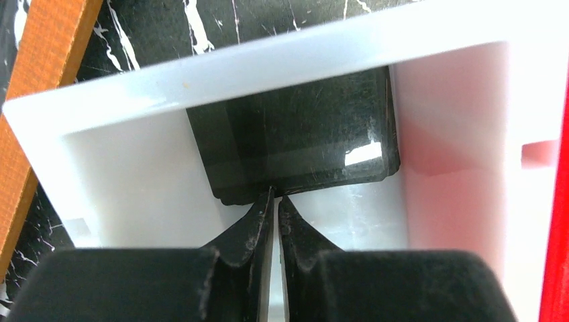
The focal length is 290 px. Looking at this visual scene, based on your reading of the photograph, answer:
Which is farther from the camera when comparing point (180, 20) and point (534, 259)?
point (180, 20)

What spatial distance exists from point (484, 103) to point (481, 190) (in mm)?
23

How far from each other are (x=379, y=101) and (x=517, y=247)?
0.079 metres

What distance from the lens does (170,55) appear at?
0.442 feet

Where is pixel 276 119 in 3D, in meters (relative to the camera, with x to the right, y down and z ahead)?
(-0.001, -0.021, 0.138)

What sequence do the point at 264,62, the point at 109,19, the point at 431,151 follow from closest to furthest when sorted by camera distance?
the point at 264,62, the point at 431,151, the point at 109,19

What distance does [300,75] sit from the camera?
64 millimetres

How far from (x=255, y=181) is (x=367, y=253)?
11.8cm

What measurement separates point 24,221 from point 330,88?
0.198 m

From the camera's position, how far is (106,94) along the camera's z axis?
2.58 inches

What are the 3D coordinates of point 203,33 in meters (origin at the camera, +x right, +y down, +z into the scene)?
(-0.034, -0.058, 0.129)

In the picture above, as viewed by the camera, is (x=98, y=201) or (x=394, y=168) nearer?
(x=98, y=201)

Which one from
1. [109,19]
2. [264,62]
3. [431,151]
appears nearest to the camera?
[264,62]

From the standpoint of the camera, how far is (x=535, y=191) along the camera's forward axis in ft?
0.210

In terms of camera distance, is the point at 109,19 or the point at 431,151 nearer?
the point at 431,151

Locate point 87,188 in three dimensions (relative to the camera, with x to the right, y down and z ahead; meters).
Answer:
(-0.051, 0.006, 0.076)

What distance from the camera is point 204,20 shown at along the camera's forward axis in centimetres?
12.7

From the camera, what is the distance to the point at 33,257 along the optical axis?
0.186 m

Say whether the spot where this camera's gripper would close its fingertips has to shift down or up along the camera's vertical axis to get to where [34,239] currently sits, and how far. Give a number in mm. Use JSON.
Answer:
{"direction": "down", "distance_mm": 30}

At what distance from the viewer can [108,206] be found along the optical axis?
0.082 meters

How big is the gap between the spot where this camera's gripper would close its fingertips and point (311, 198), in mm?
19

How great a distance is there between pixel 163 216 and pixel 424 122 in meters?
0.100

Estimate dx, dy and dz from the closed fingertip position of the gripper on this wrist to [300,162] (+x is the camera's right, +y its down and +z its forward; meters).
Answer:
(0.013, -0.019, -0.006)

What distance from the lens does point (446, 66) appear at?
0.080 meters

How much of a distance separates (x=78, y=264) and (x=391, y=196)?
14.1 centimetres

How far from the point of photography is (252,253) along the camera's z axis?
0.073m

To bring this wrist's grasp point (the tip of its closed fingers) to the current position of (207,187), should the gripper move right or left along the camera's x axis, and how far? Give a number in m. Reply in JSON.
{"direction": "left", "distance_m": 0.034}
